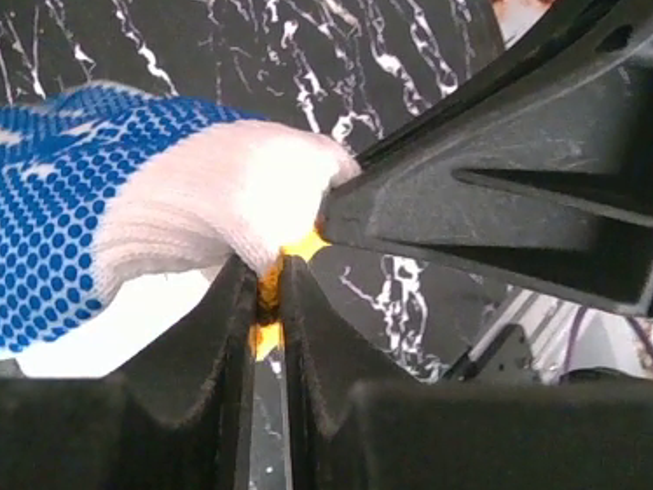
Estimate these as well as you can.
Judging by depth only, is point <248, 313> nearer to the viewer than point <201, 365>? (Y/N) Answer: N
What's the distance from my viewpoint to point <285, 79> (cm)? A rough figure will do. Answer: It's 44 centimeters away.
nearer the camera? point <625, 183> or point <102, 255> Answer: Point <102, 255> is closer to the camera.
